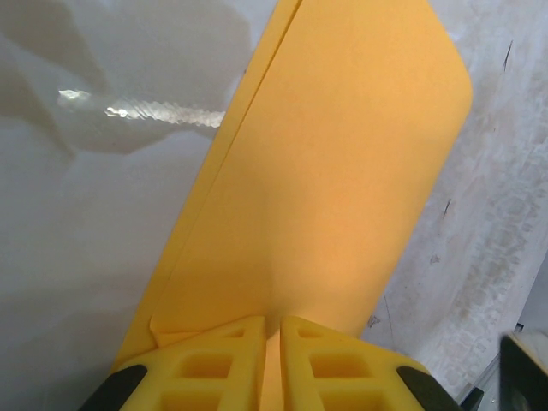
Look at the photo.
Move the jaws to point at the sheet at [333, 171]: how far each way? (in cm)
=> 1.7 cm to the right, then 4.1 cm up.
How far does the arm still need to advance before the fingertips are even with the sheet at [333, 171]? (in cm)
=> ~1.7 cm.
